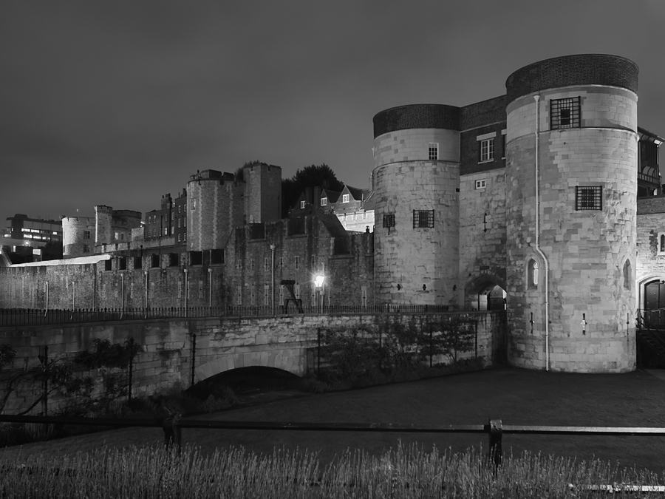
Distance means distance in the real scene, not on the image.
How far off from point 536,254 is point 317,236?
15.1 metres

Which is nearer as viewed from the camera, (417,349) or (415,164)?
(417,349)

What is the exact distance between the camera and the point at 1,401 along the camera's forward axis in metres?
12.8

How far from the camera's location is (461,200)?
29.9 meters

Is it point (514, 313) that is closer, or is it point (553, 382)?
point (553, 382)

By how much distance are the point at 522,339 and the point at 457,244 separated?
24.4ft

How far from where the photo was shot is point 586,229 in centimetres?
2241

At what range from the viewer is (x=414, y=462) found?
232 inches

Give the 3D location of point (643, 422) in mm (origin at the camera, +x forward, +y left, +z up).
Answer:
(14319, -7717, -4295)

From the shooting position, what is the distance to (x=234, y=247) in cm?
4182

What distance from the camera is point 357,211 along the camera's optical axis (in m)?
63.8

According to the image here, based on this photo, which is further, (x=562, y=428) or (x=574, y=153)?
(x=574, y=153)

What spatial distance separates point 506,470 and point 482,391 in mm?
14374

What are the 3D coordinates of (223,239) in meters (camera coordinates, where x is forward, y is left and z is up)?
(52.53, 9.64, 0.92)

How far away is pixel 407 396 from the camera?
1810cm

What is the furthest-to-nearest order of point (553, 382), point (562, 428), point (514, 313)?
1. point (514, 313)
2. point (553, 382)
3. point (562, 428)

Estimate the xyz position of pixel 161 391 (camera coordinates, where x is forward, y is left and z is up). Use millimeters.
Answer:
(16299, 4681, -3888)

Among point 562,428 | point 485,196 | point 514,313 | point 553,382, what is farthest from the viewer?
point 485,196

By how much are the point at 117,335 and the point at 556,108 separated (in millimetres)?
18227

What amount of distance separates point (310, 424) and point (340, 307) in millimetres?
20556

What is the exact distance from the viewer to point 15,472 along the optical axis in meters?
5.02

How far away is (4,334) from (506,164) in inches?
801

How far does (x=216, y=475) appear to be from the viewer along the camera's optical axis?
17.0ft
